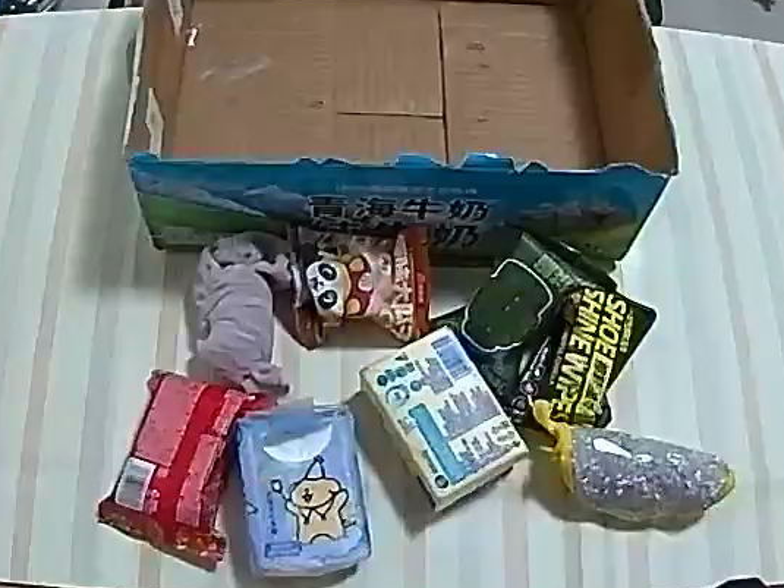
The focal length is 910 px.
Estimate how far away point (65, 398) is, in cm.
57.6
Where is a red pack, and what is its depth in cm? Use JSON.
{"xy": [176, 471], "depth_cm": 52.5}
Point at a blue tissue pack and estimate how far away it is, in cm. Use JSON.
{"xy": [308, 508], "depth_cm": 52.1}
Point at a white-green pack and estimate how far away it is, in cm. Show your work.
Location: (443, 420)
Opposite edges: (399, 350), (484, 486)
Size in pixels = sqrt((484 - 399)**2 + (486 - 350)**2) = 160 px
Real size ~ 9.5 cm
Distance = focal length * real size / size in pixels = 910 * 9.5 / 160 = 54.0 cm
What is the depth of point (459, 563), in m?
0.536
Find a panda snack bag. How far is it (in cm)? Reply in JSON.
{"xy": [367, 288], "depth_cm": 57.3}
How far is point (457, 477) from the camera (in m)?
0.514
